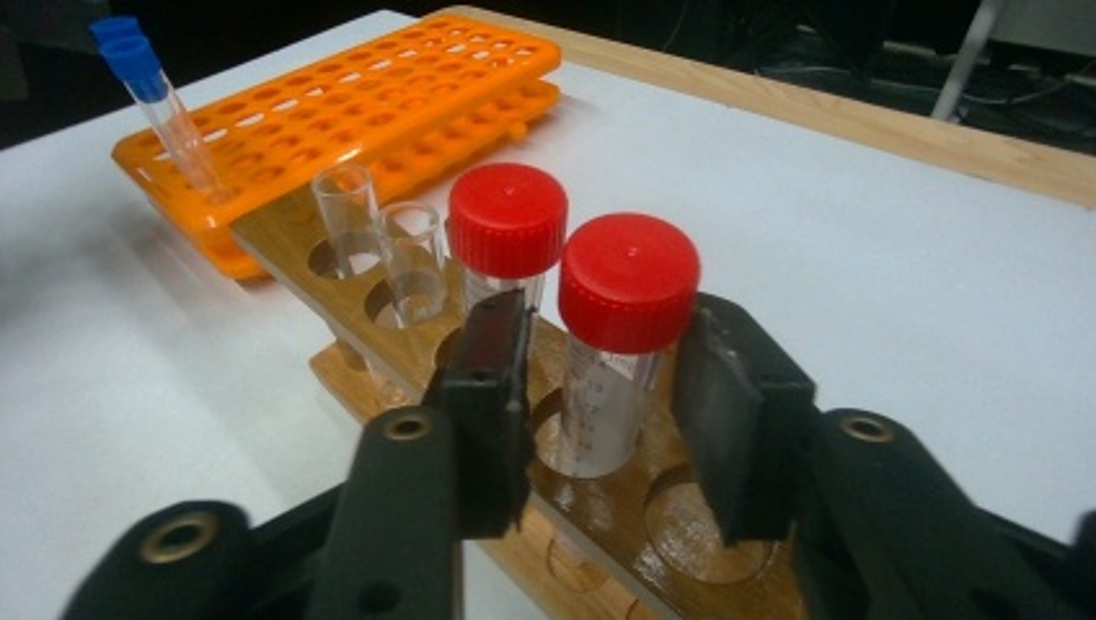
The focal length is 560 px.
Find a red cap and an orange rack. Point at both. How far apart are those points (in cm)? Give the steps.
Red cap: pixel (507, 200), depth: about 9.4 cm
Orange rack: pixel (404, 104), depth: about 31.9 cm
Offset in the image plane: about 12.3 cm
Depth offset = 31.9 - 9.4 = 22.5 cm
Distance = sqrt(offset in the image plane^2 + depth offset^2) = sqrt(12.3^2 + 22.5^2) = 25.6 cm
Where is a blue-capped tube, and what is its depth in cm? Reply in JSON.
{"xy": [127, 52], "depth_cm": 20.5}
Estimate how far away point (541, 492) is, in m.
0.108
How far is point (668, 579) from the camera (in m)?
0.095
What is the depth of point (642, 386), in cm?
7.9
